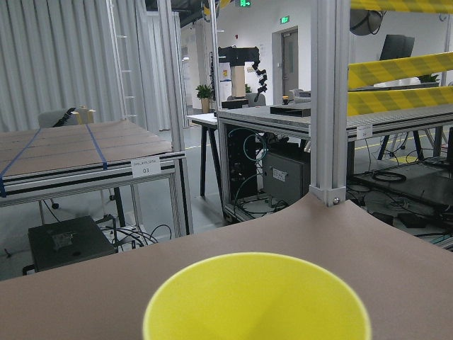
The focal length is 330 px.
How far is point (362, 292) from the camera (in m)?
0.257
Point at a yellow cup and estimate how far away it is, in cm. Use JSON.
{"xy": [296, 307], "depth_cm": 19.3}
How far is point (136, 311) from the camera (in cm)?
25.6
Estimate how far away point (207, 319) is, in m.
0.197
